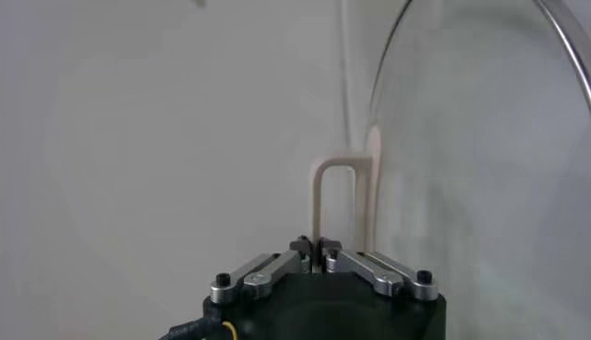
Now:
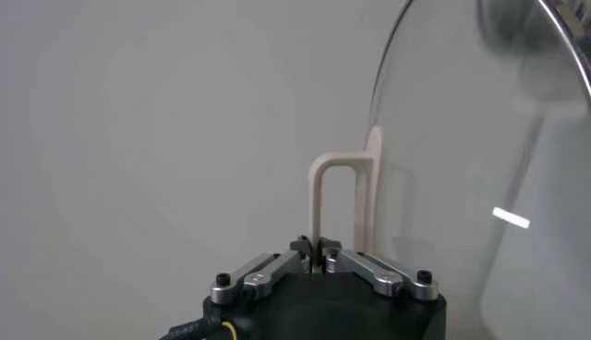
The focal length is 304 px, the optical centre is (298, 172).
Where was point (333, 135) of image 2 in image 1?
[171, 112]
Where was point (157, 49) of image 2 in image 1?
out of view
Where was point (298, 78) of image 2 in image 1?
[124, 69]
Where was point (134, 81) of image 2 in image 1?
out of view
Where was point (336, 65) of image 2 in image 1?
[153, 49]
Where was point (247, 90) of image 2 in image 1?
[81, 91]
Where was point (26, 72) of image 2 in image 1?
out of view
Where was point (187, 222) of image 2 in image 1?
[62, 233]
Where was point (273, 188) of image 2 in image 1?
[134, 177]
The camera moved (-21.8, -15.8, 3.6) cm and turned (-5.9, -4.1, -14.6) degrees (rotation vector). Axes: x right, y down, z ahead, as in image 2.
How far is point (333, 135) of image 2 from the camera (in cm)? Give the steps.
In image 1: (171, 112)
Lens distortion: small
With the camera's turn undone = (171, 112) rotated by (5.9, 4.1, 14.6) degrees = (215, 53)
Shift in x = 215 − 333 = -118 px
Pixels from centre = 215 − 298 = -83 px
Depth = (focal length × move right − pixels from centre × move ahead) / shift = (304 × (-21.8) − (-83) × 3.6) / (-118) = (-6627.2 − (-298.8)) / (-118) = -6328.4 / (-118) = 53.6 cm
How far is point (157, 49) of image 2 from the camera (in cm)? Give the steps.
In image 1: out of view, so can't triangulate
Depth ≈ 52.9 cm
